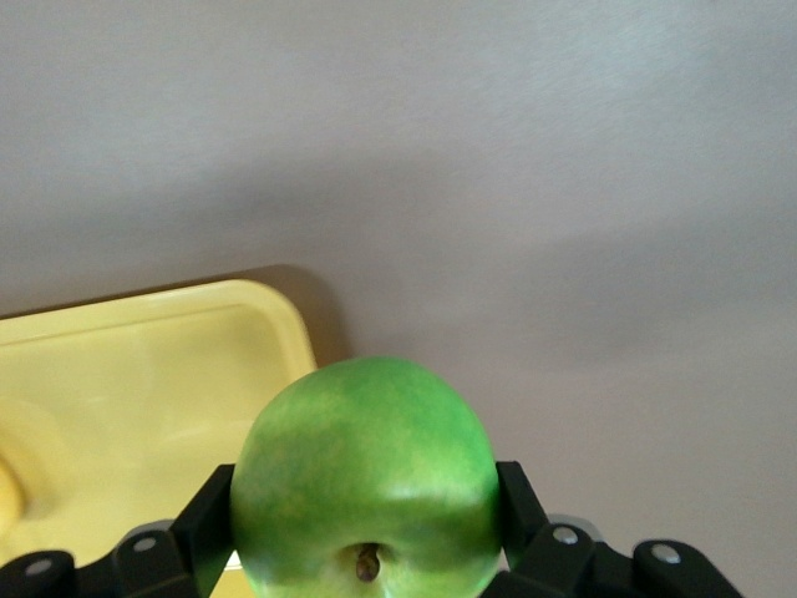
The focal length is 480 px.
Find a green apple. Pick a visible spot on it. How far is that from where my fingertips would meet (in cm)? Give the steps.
Where the fingertips would meet: pixel (369, 476), depth ≈ 16.4 cm
Green apple: pixel (364, 492), depth ≈ 11.9 cm
Ahead = object depth − fingertip depth = 11.9 − 16.4 = -4.5 cm
Right of the fingertips ≈ 0.2 cm
Down from the fingertips ≈ -1.2 cm
Total distance = √(ahead² + right² + down²) = √((-4.5)² + 0.2² + (-1.2)²) = 4.7 cm
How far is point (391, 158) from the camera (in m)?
0.273
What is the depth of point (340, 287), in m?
0.301
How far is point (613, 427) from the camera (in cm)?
32.2
